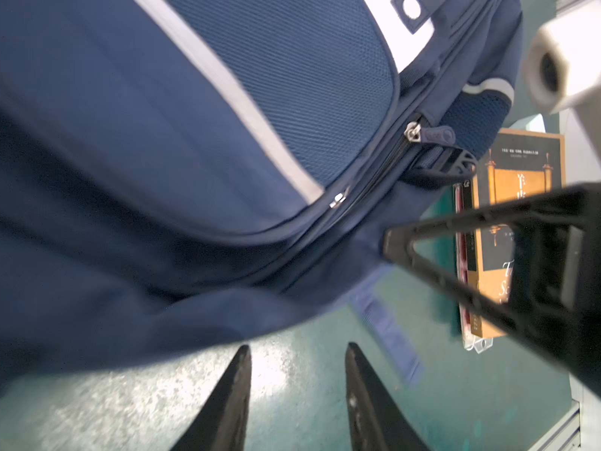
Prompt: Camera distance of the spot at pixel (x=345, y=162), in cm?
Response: 14.4

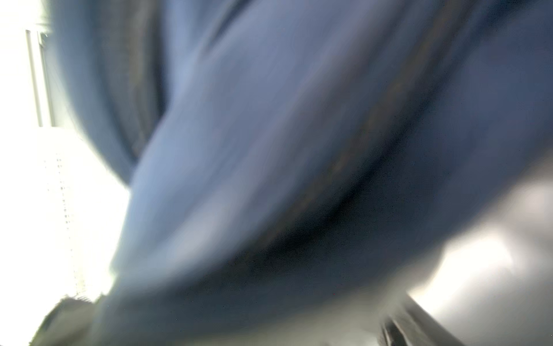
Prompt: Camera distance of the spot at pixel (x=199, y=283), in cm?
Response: 9.4

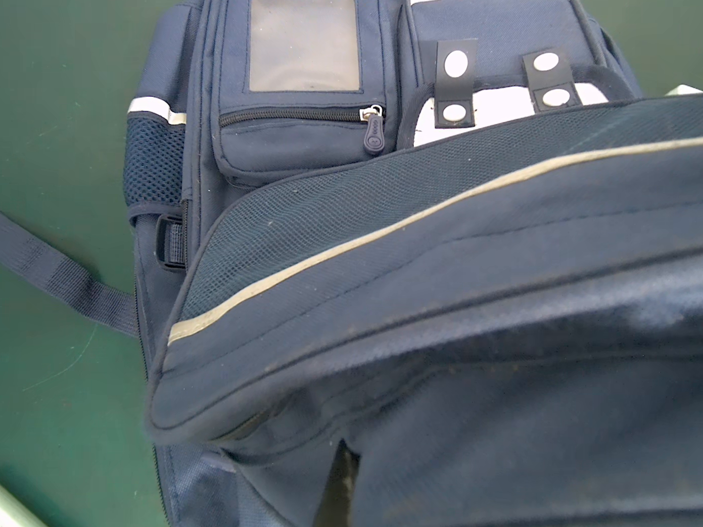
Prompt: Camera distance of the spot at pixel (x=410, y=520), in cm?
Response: 6.2

